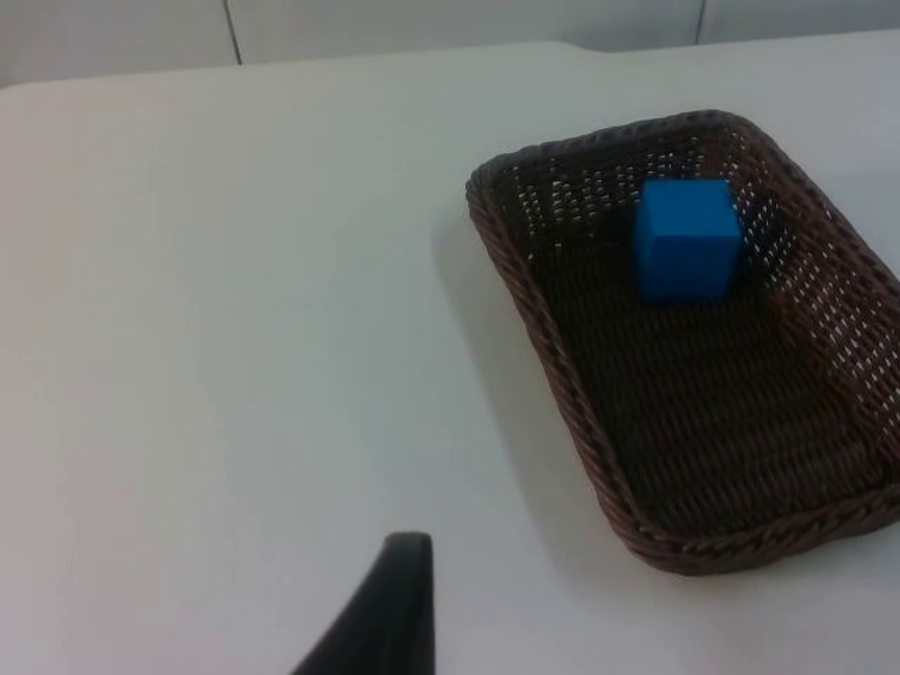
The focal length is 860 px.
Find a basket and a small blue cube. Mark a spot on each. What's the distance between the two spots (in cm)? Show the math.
Basket: pixel (733, 422), depth ~ 47.1 cm
Small blue cube: pixel (689, 231), depth ~ 48.8 cm
Gap in the image plane ~ 10.8 cm
Depth gap = 48.8 - 47.1 = 1.7 cm
Total distance = sqrt(gap in the image plane**2 + depth gap**2) = sqrt(10.8**2 + 1.7**2) = 10.9 cm
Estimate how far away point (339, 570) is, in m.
0.430
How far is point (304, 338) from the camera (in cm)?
53.2
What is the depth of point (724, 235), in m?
0.486
